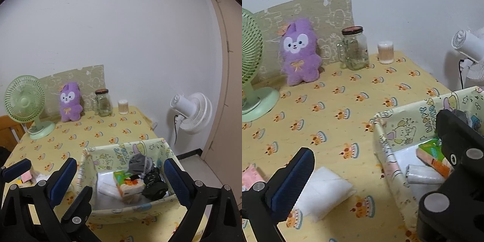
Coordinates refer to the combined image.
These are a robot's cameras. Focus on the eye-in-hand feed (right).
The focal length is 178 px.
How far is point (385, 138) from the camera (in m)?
0.208
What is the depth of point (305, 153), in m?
0.098
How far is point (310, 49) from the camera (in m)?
0.526
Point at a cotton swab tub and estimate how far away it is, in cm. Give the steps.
Location: (385, 53)
Edges: (385, 41), (386, 64)
Span in the image = √((386 − 385)² + (64 − 41)²) = 23 px
Physical span ≈ 8.2 cm
Distance from the camera = focal length × physical span / span in the image = 178 × 8.2 / 23 = 63.5 cm
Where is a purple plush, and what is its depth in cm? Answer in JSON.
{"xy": [300, 52], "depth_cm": 50.7}
